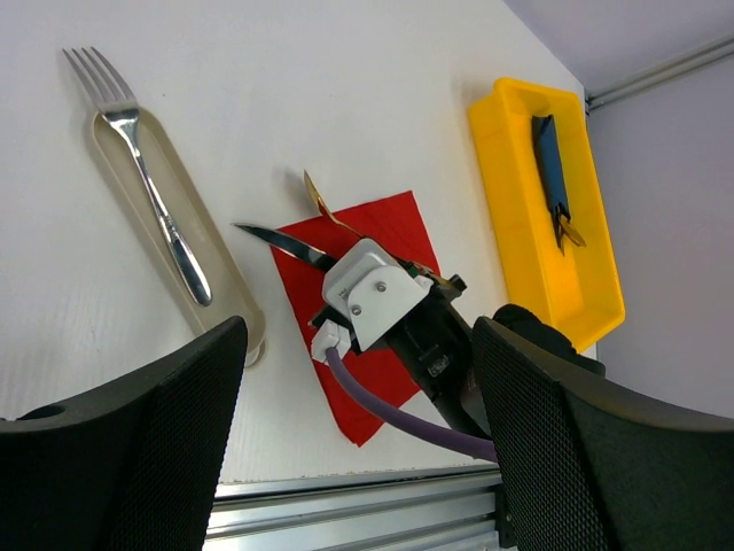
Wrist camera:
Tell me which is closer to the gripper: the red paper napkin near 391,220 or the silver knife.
The silver knife
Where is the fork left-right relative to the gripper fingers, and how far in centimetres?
16.5 cm left
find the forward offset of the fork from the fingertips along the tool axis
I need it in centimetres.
About 20.2 cm
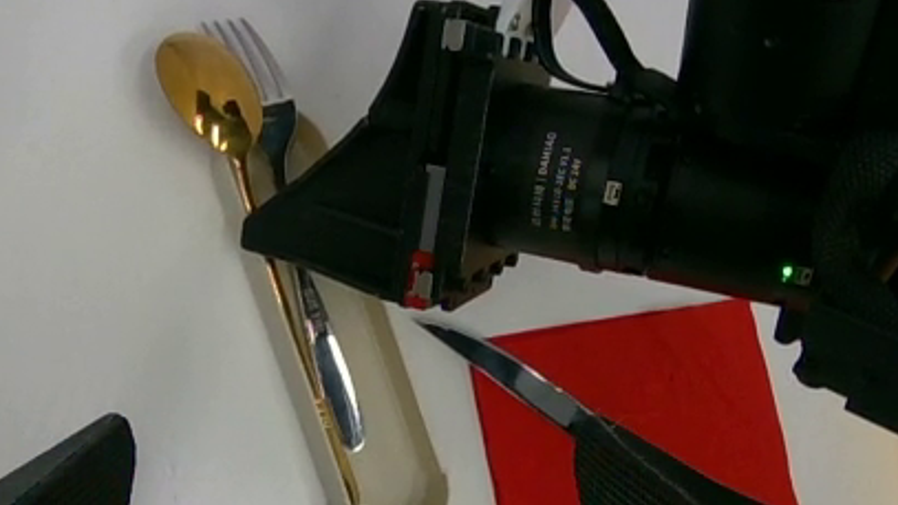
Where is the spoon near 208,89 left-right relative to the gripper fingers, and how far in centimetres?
6.0 cm left
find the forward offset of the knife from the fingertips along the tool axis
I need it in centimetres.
About 17.3 cm
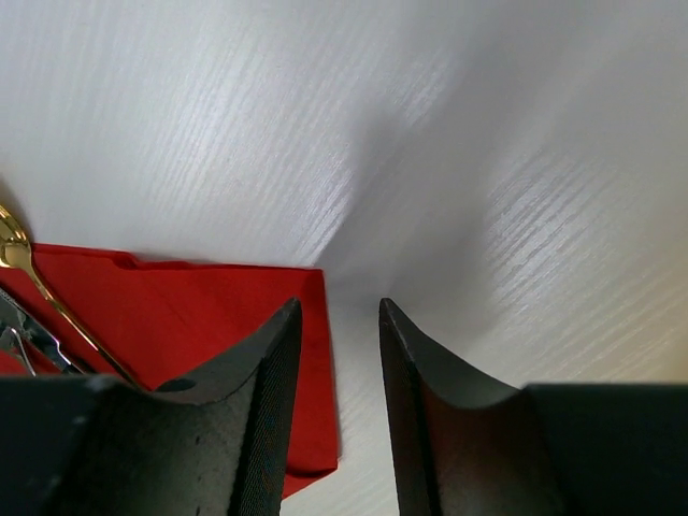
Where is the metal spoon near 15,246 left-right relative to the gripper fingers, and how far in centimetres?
13.9 cm left
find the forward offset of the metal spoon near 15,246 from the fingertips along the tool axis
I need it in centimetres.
About 3.5 cm
